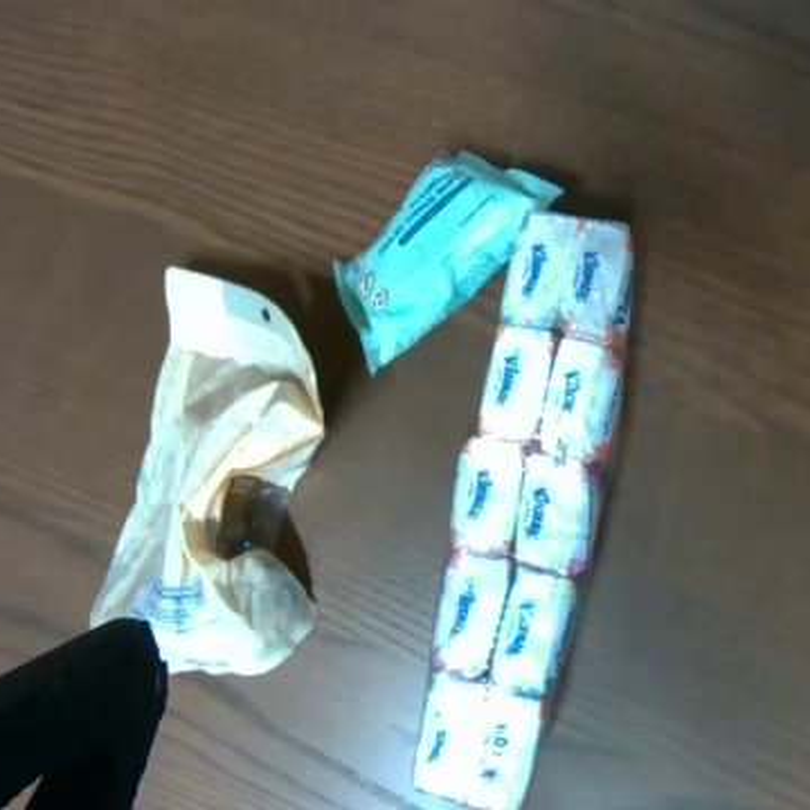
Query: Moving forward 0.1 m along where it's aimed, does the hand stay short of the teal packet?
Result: yes
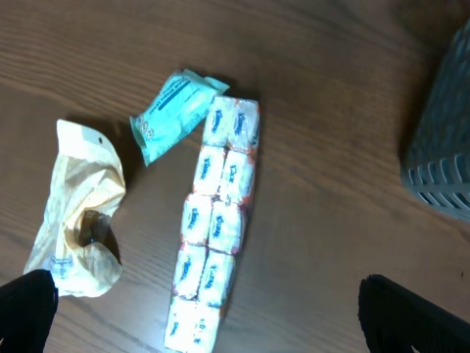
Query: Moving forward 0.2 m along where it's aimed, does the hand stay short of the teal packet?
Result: yes
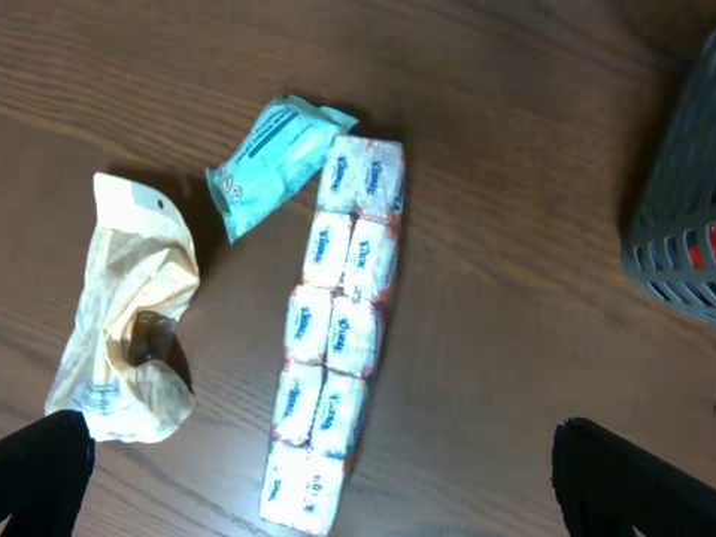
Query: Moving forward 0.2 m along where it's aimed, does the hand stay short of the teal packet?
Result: yes
